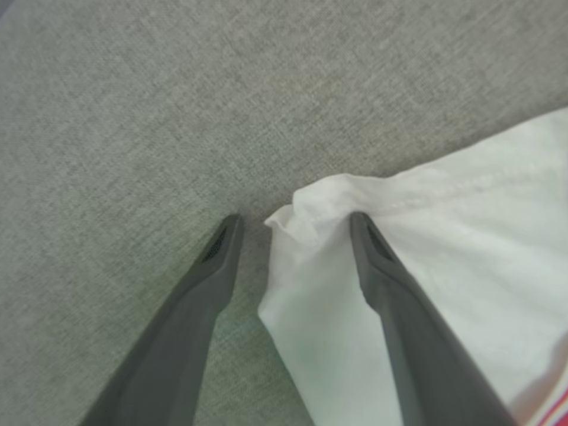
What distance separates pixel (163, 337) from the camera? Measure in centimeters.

6.3 cm

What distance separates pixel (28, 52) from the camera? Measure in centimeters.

9.5 cm

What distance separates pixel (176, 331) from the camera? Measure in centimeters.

6.7 cm

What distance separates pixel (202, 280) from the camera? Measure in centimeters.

7.8 cm

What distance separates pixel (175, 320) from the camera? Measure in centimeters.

6.7 cm

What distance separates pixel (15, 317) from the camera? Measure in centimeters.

11.1 cm

